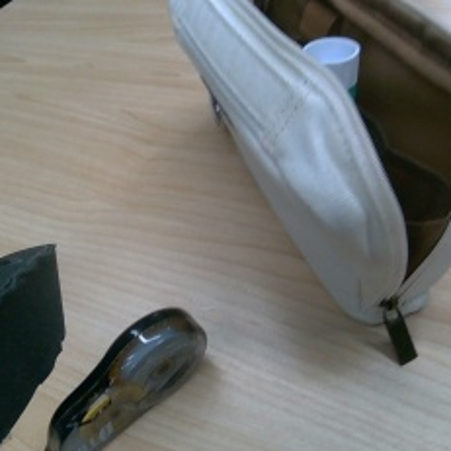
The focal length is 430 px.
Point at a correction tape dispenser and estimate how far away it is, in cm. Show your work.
Pixel: (129, 385)
Edge pixels: (46, 443), (196, 324)
Apparent span = √((196 - 46)² + (443 - 324)²) = 191 px
True span ≈ 7.6 cm
Distance from the camera = focal length · true span / apparent span = 430 · 7.6 / 191 = 17.1 cm
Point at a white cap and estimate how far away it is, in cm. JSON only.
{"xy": [332, 53], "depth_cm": 18.6}
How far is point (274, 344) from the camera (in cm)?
20.8
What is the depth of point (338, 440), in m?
0.178
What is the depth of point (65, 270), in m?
0.255
